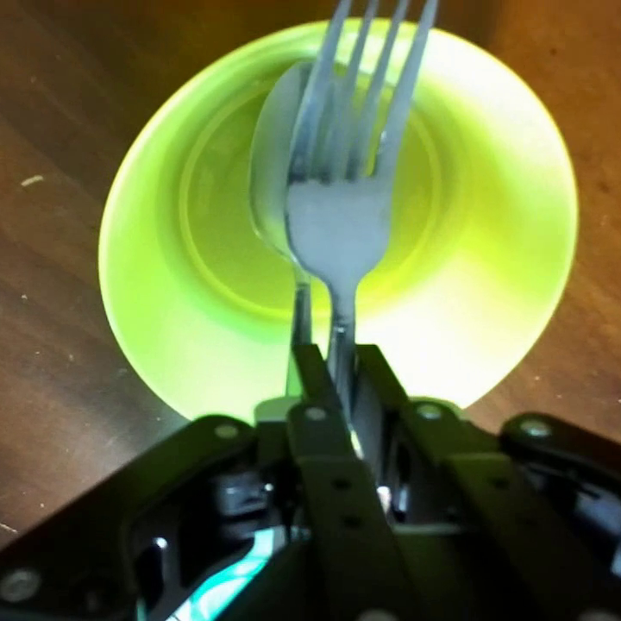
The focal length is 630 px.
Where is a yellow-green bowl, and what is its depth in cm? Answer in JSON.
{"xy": [459, 294], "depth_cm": 19.4}
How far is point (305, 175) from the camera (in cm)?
16.4
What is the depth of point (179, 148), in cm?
18.0
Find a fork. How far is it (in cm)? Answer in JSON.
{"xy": [341, 184], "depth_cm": 16.4}
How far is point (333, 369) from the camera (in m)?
0.167
